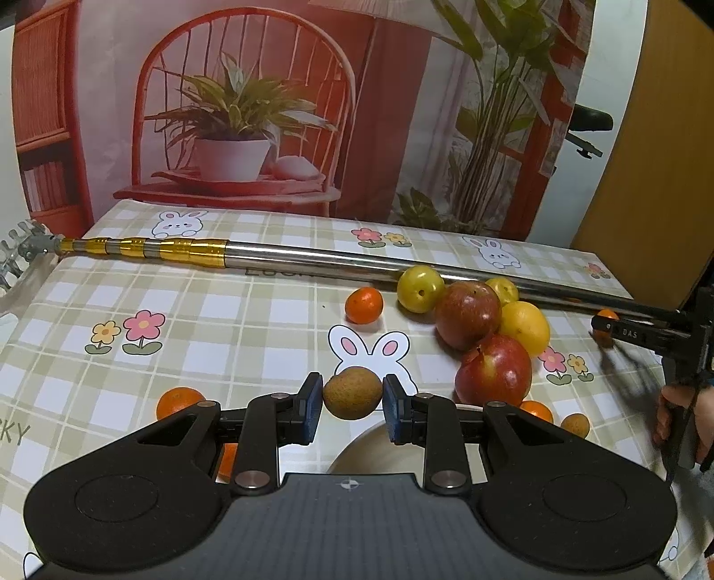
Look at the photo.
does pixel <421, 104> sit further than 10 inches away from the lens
Yes
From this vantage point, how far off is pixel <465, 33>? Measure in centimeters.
44.4 centimeters
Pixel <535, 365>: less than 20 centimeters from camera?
No
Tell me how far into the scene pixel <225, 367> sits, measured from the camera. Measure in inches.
9.9 inches
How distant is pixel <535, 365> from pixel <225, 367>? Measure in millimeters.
298 millimeters
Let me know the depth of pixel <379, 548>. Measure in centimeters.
4.3 centimeters
